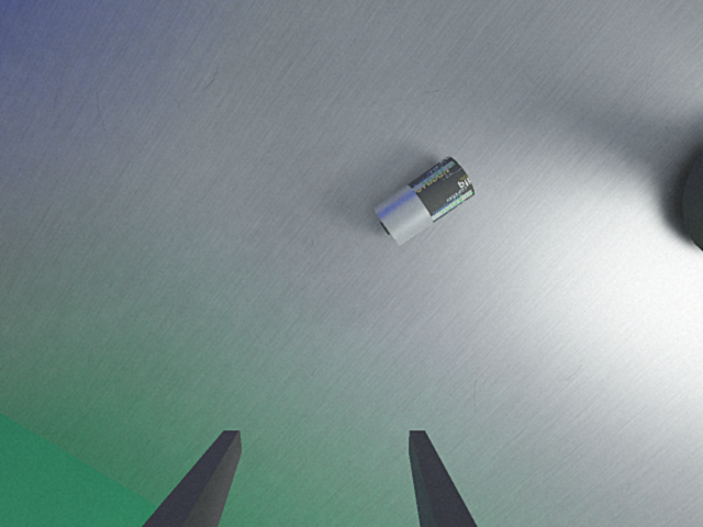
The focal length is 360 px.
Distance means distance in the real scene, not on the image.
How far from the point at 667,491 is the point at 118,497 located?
578 millimetres

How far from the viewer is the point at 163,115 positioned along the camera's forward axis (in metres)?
0.205

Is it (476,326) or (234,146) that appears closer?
(234,146)

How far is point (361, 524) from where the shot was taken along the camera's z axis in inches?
10.74

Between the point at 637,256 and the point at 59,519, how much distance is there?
1.998 feet

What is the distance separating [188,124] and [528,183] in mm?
200

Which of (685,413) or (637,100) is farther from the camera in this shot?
(685,413)

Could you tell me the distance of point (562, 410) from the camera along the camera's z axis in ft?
0.815

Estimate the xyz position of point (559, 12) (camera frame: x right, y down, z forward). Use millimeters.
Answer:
(110, -133, 192)

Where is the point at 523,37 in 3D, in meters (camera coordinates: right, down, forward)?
(0.093, -0.122, 0.195)

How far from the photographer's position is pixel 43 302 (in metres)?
0.232

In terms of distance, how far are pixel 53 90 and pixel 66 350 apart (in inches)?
6.34

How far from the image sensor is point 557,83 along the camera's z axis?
20.0cm

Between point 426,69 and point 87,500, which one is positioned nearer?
point 426,69

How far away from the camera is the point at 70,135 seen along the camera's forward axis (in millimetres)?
208

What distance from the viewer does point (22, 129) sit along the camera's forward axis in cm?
20.7

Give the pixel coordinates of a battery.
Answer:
[425, 200]

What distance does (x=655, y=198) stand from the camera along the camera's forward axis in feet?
0.703
